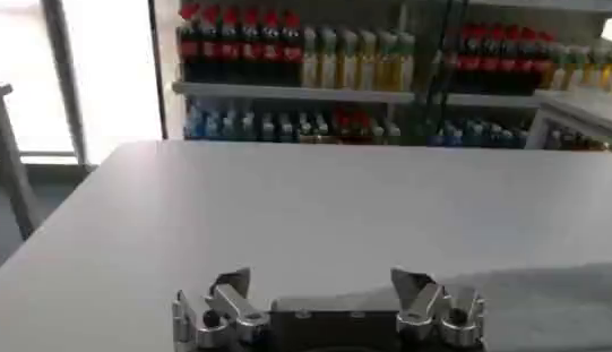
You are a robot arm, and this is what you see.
Q1. depth from camera for the point at (571, 314)
Report lengths in cm. Just the number.
A1. 33.3

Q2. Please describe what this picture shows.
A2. A robotic gripper is positioned over a plain white table, with shelves of bottled drinks and a bright glazed area in the background.

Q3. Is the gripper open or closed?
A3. It is open.

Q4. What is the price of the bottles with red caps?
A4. The photo does not show that.

